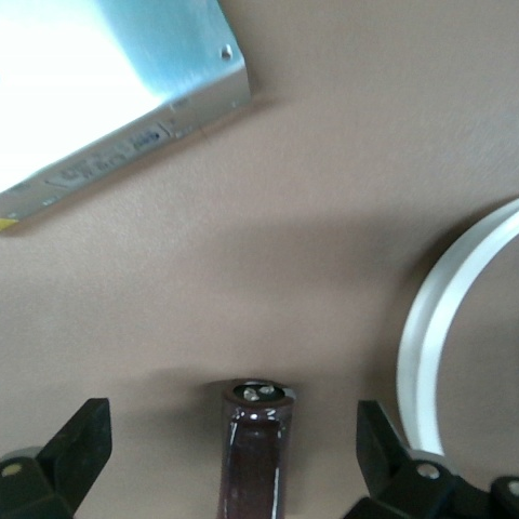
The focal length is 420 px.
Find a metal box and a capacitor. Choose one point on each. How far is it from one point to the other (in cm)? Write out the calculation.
Metal box: at (51, 98), depth ≈ 14.0 cm
Capacitor: at (256, 446), depth ≈ 15.9 cm
Difference across the image ≈ 14.3 cm
Depth difference = 15.9 - 14.0 = 1.9 cm
Distance = √(difference across the image² + depth difference²) = √(14.3² + 1.9²) = 14.4 cm
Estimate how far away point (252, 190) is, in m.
0.177
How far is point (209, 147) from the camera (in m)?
0.177
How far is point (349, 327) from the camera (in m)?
0.181
